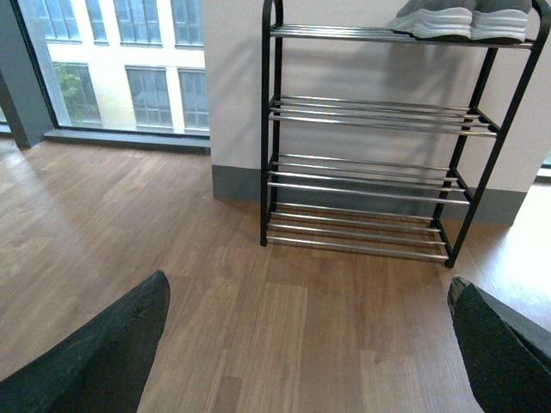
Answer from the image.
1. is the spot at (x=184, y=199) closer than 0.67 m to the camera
no
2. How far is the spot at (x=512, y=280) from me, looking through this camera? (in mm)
823 mm
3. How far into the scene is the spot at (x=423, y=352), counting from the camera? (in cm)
65.2 cm
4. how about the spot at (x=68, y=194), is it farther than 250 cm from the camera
no
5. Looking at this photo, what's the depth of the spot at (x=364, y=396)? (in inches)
22.8 in
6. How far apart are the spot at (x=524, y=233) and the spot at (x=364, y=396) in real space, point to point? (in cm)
75.9 cm
